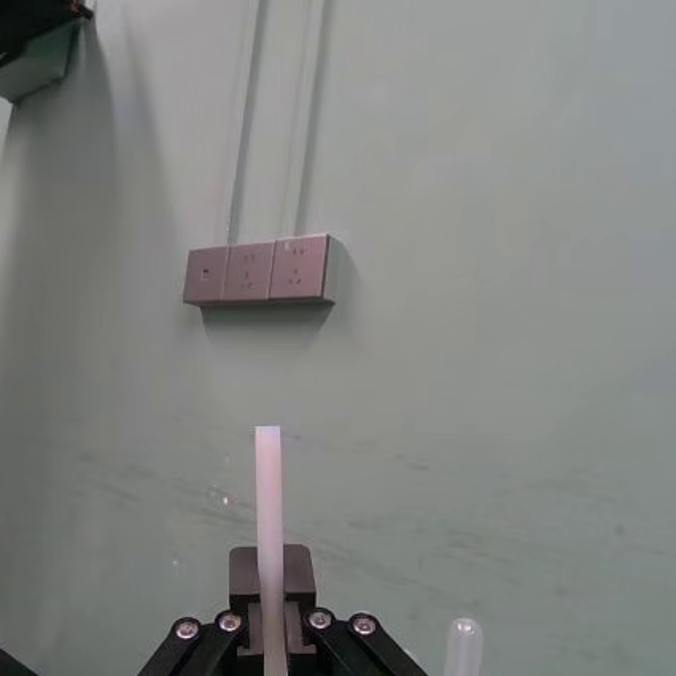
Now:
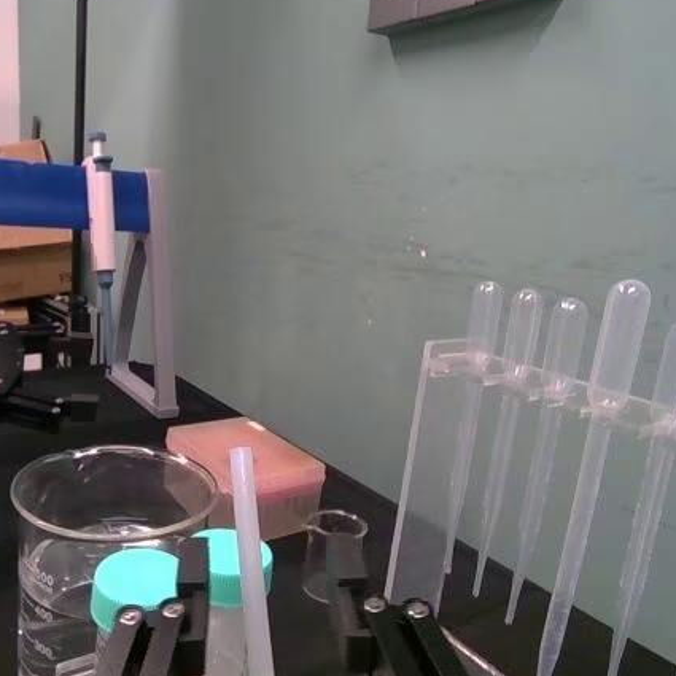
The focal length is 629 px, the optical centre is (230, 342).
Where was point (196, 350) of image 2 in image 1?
out of view
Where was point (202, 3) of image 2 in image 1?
[38, 245]
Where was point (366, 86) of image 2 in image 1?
[180, 344]
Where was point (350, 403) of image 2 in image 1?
[153, 648]
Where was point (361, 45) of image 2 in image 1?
[177, 312]
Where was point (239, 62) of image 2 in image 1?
[67, 302]
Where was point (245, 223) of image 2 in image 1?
[59, 451]
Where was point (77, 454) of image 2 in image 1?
out of view
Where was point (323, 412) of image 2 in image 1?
[125, 658]
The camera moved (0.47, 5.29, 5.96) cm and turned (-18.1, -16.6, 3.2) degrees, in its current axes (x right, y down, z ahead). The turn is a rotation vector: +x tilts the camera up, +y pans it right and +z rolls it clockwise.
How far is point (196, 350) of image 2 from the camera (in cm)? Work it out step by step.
In image 1: out of view, so can't triangulate
Estimated depth ~ 141.8 cm
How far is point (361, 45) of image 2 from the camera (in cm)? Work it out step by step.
In image 1: (177, 312)
Lens distortion: small
Without the rotation = (177, 312) rotated by (18.1, 16.6, -3.2) degrees = (358, 97)
Disparity in y = 97 - 45 = 52 px
Pixels from centre = 97 - 342 = -245 px
Depth = (focal length * move down - pixels from centre * move ahead) / disparity = (629 * 5.29 - (-245) * 5.96) / 52 = (3327.41 - (-1460.2)) / 52 = 4787.61 / 52 = 92.1 cm
